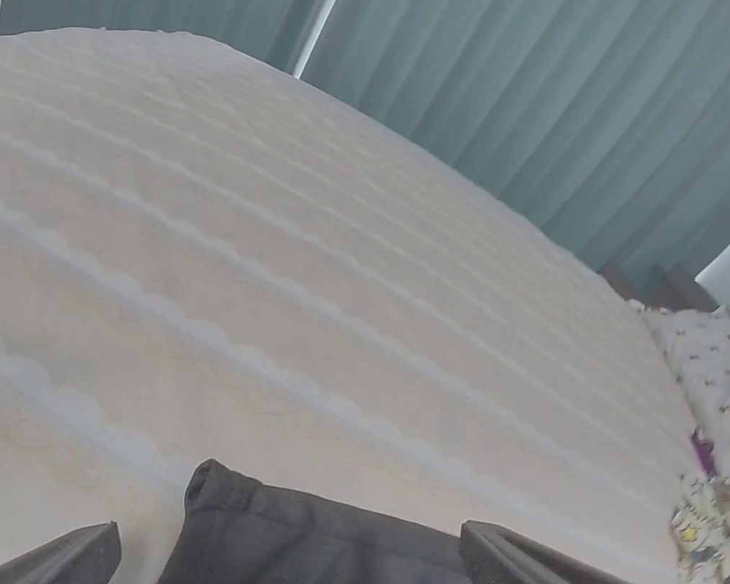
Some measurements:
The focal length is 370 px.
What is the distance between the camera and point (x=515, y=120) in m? 1.251
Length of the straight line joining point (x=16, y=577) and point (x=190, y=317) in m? 0.161
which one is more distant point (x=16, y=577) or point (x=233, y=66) point (x=233, y=66)
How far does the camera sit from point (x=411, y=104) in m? 1.271
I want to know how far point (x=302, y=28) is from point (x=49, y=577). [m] 1.465
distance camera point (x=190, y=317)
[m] 0.190
